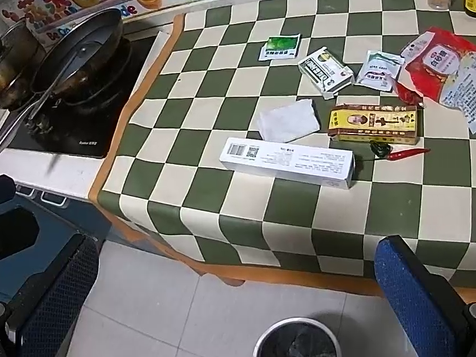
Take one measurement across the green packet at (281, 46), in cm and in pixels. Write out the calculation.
Physical span ≈ 8.4 cm
Opposite edges: (261, 49), (299, 45)
Apparent span = √((299 − 261)² + (49 − 45)²) = 38 px
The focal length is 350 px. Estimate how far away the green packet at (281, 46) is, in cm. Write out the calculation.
Distance = focal length × physical span ÷ apparent span = 350 × 8.4 ÷ 38 = 77.4 cm
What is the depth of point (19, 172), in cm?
90.9
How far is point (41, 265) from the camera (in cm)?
128.1
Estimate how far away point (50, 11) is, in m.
1.081
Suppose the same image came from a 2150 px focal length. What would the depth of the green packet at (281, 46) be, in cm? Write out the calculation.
Distance = focal length × physical span ÷ apparent span = 2150 × 8.4 ÷ 38 = 475.3 cm
